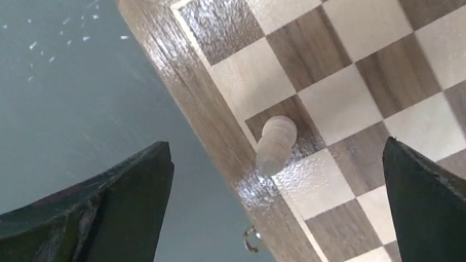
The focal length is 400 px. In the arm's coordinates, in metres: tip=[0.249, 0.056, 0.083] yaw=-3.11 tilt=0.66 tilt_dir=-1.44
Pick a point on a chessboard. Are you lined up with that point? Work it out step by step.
Chessboard: at (435, 14)
Spot straight below the gripper: (285, 123)
Error right in the image ≈ 0.066 m
Error up in the image ≈ 0.050 m
Image right, in the arm's axes = (cos(yaw), sin(yaw)) = (cos(-3.11), sin(-3.11)) = (-1.000, -0.032)
Image up, in the arm's axes = (-sin(yaw), cos(yaw)) = (0.032, -1.000)
Move = error right × image right + error up × image up = 0.066 × (-1.000, -0.032) + 0.050 × (0.032, -1.000) = (-0.064, -0.052) m
Target = tip + move = (0.249, 0.056) + (-0.064, -0.052) = (0.185, 0.004) m
Distance to move = √((-0.064)² + (-0.052)²) = 0.082 m
Lined up (within 0.02 m)? 0.082 ≥ 0.02, so no
